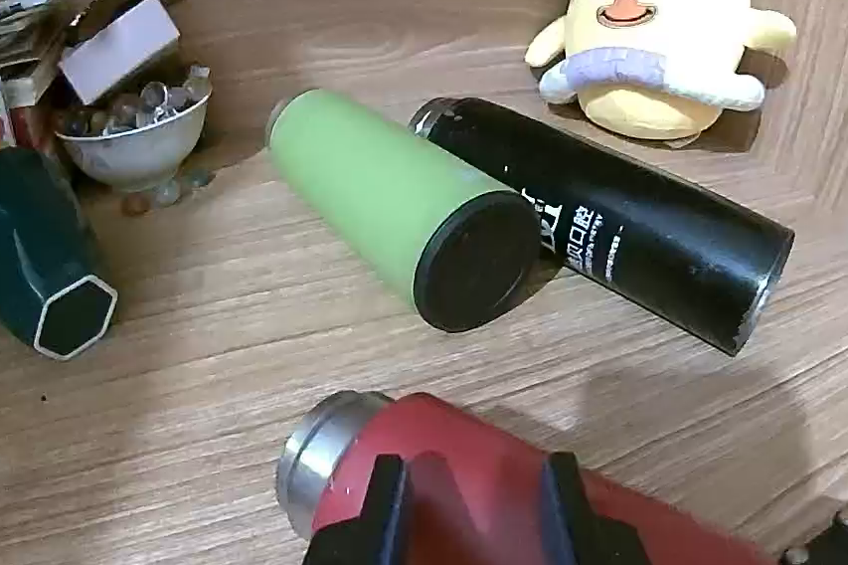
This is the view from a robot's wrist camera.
- If the camera image is displayed rotated a half-turn, which side, right or left, would the green cup located at x=441, y=230 be on relative to the yellow plush chick?
- Right.
- Would moving the green cup located at x=441, y=230 leftward in the camera view bring it horizontally closer to the yellow plush chick?
- No.
- If the robot collected items in top-down order as shown in the photo, which of the yellow plush chick or the dark teal cup located at x=17, y=234 would be collected earlier?
- The yellow plush chick.
- If a background remover erased everything farther away than the nearer of the yellow plush chick and the green cup located at x=441, y=230, would the yellow plush chick be erased?
- Yes.
- Suppose the gripper picks items starting from the bottom of the frame and working up. Which of the yellow plush chick or the dark teal cup located at x=17, y=234 does it pick second?
- The yellow plush chick.
